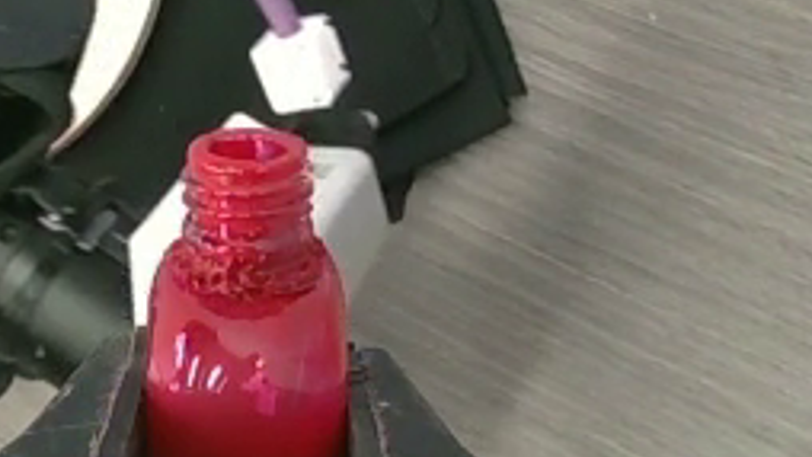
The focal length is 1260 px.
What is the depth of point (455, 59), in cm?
52.0
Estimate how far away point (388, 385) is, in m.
0.12
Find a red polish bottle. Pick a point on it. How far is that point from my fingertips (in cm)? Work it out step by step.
Where the fingertips would meet: at (256, 367), depth ≈ 14.9 cm
Red polish bottle: at (250, 295), depth ≈ 11.6 cm
Ahead = object depth - fingertip depth = 11.6 - 14.9 = -3.3 cm
Right of the fingertips ≈ 0.0 cm
Down from the fingertips ≈ -1.1 cm
Total distance = sqrt(ahead^2 + right^2 + down^2) = sqrt((-3.3)^2 + 0.0^2 + (-1.1)^2) = 3.5 cm
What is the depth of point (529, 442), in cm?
47.6
